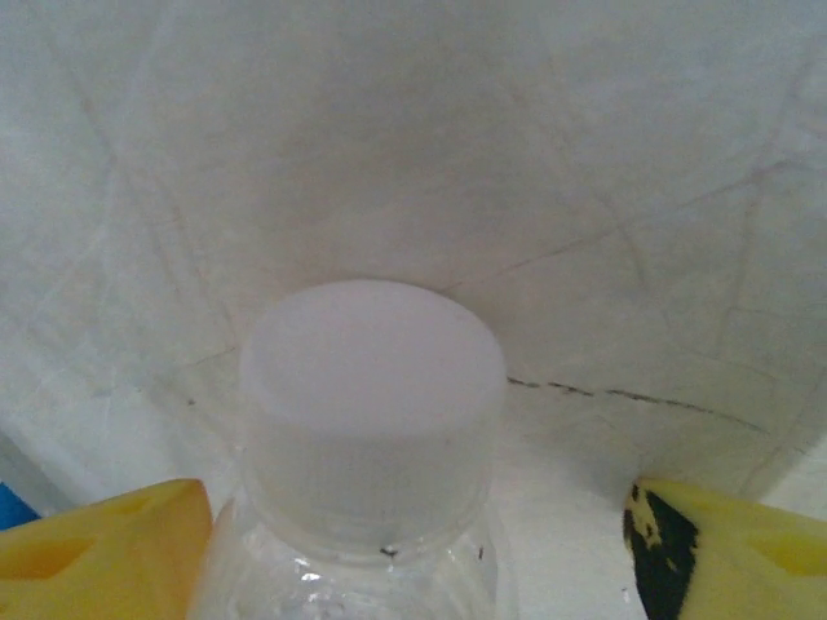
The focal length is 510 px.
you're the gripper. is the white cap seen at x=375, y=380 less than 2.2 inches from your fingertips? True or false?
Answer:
True.
